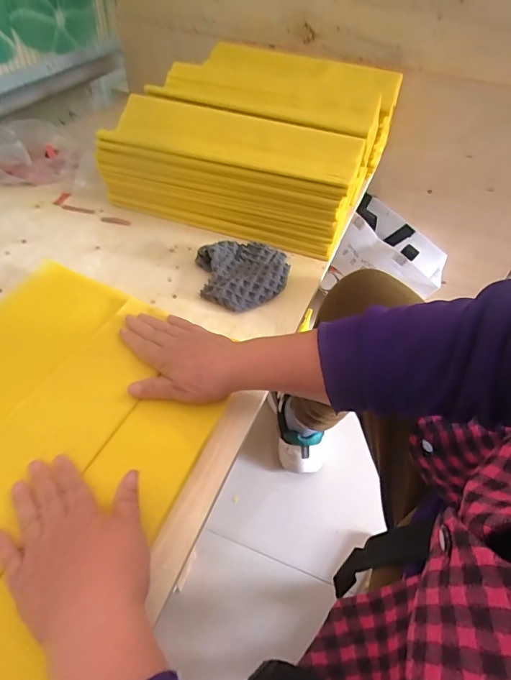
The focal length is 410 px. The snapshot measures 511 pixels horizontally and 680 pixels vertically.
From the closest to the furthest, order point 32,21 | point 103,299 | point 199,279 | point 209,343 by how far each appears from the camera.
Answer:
point 209,343, point 103,299, point 199,279, point 32,21

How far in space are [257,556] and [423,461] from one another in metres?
0.473

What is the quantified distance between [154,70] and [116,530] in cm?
106.9

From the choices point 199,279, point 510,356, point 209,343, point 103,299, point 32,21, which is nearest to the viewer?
point 510,356

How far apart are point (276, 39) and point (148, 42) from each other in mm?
330

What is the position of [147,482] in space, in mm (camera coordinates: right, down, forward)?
(-96, 128, 367)

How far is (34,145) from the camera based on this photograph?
2.471ft

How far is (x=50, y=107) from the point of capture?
3.191 feet

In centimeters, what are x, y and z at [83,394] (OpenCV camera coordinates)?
(-17.2, 5.5, 41.1)

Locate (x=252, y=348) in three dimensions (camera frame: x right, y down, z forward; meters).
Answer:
(-0.003, 0.008, 0.382)

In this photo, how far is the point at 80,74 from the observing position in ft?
3.272

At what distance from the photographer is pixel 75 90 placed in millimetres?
997

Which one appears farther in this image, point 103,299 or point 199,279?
point 199,279

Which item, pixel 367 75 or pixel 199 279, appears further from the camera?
pixel 367 75

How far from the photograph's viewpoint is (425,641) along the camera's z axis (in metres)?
0.201

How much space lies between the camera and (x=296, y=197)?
55.2 cm

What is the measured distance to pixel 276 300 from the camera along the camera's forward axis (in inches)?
20.96

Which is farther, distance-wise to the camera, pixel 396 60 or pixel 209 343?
pixel 396 60

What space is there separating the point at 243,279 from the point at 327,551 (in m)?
0.507

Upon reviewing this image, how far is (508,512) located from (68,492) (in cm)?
30.3

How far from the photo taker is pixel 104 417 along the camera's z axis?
39.9cm

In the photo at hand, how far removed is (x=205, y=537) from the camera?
719mm

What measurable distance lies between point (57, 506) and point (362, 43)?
92.2 centimetres
